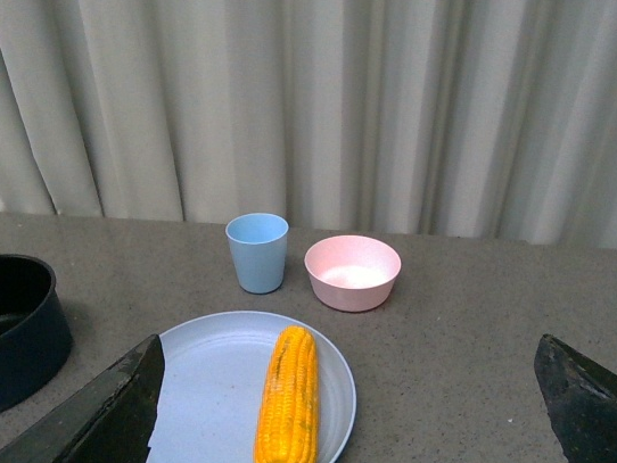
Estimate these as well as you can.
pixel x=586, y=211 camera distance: 69 cm.
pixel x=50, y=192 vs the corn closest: The corn.
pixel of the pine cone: No pine cone in this image.
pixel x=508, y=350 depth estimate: 48 cm.
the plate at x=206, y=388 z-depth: 43 cm.
